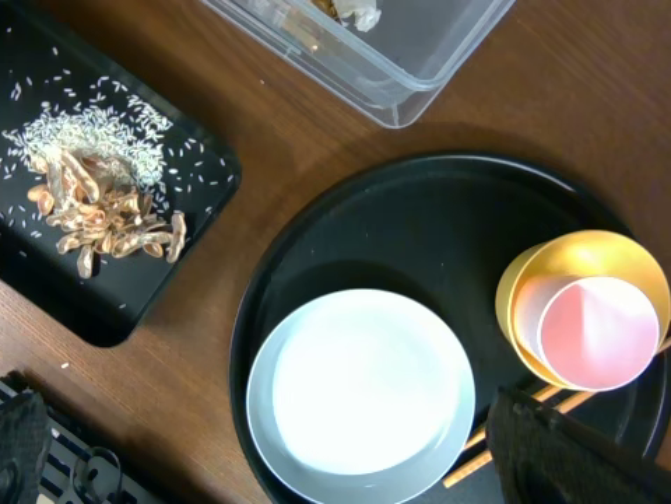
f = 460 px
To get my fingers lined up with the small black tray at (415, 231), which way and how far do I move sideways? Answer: Right: 12.0 centimetres.
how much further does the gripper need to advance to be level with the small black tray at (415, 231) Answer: 28.1 centimetres.
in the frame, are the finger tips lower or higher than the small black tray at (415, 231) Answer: Lower.
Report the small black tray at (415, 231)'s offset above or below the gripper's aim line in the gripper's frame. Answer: Down: 8.0 centimetres.
